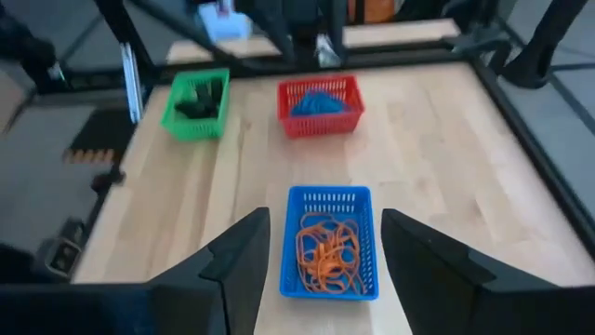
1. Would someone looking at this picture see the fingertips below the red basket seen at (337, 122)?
yes
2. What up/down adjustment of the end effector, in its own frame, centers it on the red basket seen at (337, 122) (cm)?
down by 5.3 centimeters
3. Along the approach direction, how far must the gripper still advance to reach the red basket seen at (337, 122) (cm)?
approx. 43.7 centimeters
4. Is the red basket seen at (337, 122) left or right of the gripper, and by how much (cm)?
right by 5.9 centimeters
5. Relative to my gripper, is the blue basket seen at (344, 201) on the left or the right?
right
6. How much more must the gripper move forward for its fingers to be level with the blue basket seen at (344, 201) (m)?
approx. 0.302 meters
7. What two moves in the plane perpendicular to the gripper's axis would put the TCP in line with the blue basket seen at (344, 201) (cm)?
right by 5.7 centimeters, down by 14.2 centimeters
